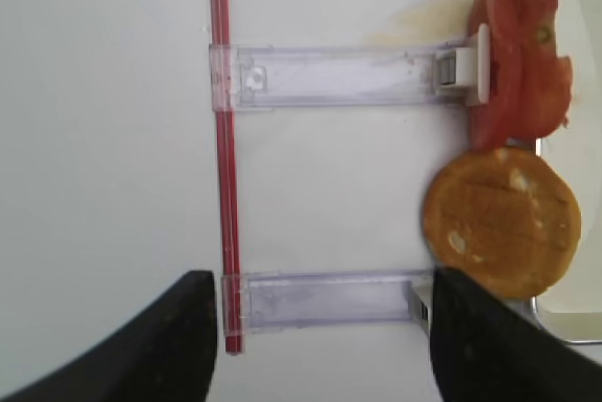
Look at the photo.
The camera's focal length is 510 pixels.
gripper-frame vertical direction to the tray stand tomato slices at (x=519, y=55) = up
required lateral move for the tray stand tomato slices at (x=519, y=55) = right
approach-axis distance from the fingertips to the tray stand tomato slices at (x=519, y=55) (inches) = 6.2
